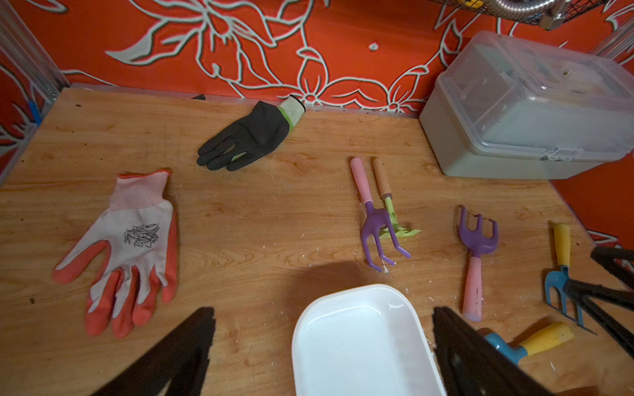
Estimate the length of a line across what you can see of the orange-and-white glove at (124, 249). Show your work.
True size ≈ 14.0 cm
Opposite edges: (91, 226), (176, 285)
Size in pixels = sqrt((176 - 91)^2 + (285 - 226)^2) = 103 px
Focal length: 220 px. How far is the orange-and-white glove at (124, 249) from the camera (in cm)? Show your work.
Distance from the camera = focal length * true size / size in pixels = 220 * 14.0 / 103 = 29.9 cm
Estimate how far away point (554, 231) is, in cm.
49.4
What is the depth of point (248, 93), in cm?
50.7
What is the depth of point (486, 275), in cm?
41.4
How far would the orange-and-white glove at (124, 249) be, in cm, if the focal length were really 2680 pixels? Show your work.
Distance from the camera = focal length * true size / size in pixels = 2680 * 14.0 / 103 = 364.3 cm
